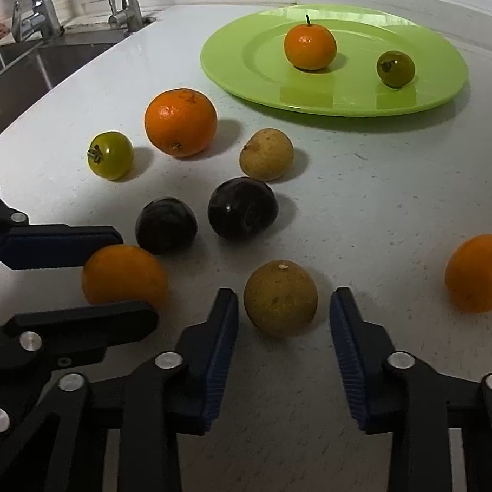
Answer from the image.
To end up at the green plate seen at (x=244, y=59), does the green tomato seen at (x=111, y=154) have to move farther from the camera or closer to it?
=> farther
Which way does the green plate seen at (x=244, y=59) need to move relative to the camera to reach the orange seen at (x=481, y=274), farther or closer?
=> closer
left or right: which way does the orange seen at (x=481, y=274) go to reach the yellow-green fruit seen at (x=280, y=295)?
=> left
